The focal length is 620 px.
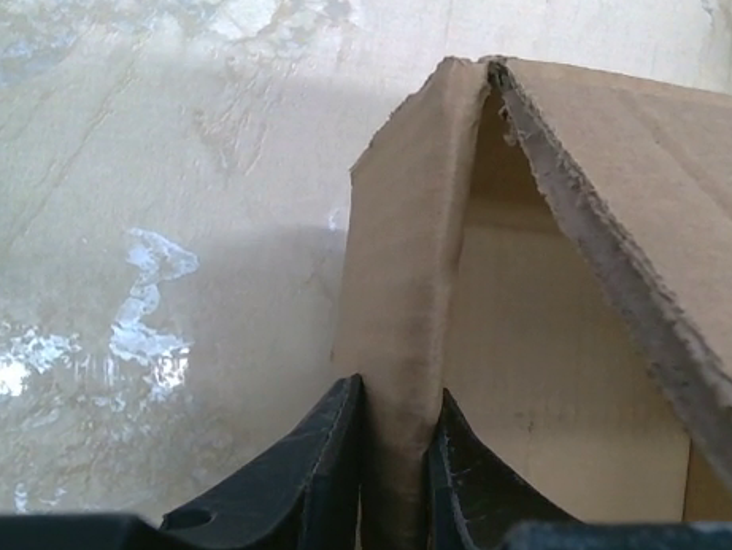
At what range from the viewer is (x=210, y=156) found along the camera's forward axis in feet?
1.01

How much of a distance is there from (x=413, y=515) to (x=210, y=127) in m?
0.24

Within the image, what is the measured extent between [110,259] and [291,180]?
0.303 ft

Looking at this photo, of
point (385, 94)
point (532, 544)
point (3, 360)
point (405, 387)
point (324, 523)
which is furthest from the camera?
point (385, 94)

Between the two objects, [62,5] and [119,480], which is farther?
[62,5]

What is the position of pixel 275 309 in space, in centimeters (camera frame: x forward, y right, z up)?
(30.4, -4.3, -1.7)

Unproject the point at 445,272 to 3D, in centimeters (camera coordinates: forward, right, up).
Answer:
(12.2, 1.6, 0.0)

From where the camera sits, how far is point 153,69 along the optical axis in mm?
305

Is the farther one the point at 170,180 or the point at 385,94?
the point at 385,94

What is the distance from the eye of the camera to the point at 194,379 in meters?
0.29

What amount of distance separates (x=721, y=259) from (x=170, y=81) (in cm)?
27.4

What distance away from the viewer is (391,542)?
117mm

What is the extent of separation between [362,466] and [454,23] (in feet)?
1.02

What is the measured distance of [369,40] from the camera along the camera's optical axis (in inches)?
13.77

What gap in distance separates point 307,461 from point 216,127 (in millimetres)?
245

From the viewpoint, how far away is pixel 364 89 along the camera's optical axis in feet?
1.13

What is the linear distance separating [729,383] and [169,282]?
0.26 meters

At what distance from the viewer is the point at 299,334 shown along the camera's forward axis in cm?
30.6

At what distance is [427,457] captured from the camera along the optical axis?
10.3 centimetres

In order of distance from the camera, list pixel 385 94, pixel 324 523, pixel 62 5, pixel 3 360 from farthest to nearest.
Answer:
pixel 385 94 > pixel 62 5 > pixel 3 360 > pixel 324 523

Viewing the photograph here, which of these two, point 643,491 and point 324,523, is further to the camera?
point 643,491

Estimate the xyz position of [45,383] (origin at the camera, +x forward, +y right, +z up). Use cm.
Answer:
(26.5, -13.1, -4.5)

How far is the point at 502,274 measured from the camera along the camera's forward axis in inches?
11.15
